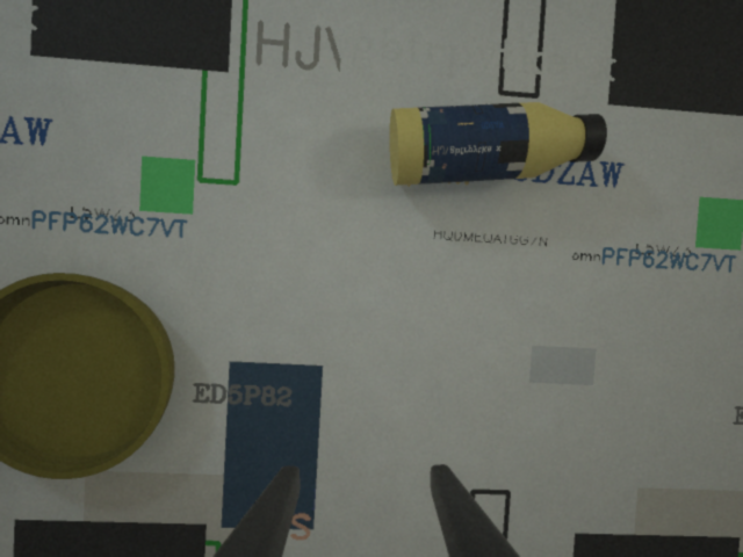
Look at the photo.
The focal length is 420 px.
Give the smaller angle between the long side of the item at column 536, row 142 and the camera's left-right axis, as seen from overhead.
4 deg

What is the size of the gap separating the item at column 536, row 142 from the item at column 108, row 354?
179 mm

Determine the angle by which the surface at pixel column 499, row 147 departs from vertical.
67 deg

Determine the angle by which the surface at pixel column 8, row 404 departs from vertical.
90 deg

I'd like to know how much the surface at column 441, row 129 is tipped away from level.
8 deg

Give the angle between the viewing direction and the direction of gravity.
4 deg

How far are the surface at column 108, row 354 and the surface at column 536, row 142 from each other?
308 mm

